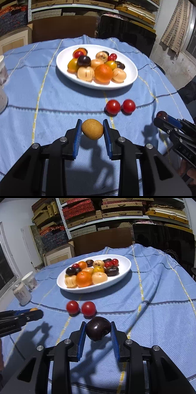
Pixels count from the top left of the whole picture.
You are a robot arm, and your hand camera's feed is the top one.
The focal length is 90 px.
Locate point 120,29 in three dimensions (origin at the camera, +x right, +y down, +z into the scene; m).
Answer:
(0.682, -1.980, 2.089)

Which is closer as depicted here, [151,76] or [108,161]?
[108,161]

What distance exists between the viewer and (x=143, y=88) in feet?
0.883

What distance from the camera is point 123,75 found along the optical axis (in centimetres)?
23.5

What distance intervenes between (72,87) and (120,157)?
0.630 ft

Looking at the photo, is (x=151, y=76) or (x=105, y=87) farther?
(x=151, y=76)

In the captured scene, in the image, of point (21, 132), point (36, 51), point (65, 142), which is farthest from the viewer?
point (36, 51)

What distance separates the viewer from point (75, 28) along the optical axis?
908 mm

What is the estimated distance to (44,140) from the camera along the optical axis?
0.433ft

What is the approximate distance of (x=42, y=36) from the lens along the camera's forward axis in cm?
82.3

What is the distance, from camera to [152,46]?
4.070 ft

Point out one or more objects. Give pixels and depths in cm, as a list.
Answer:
- white oval plate (63, 60): 25.7 cm
- tan-yellow fruit (92, 129): 10.1 cm

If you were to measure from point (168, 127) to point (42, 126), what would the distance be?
22.7cm

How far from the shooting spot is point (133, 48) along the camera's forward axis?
1.684 feet

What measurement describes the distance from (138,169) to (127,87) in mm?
213

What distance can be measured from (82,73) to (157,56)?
1697 millimetres

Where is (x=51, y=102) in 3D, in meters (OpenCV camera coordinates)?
(-0.099, 0.009, 0.182)

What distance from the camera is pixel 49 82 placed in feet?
0.708
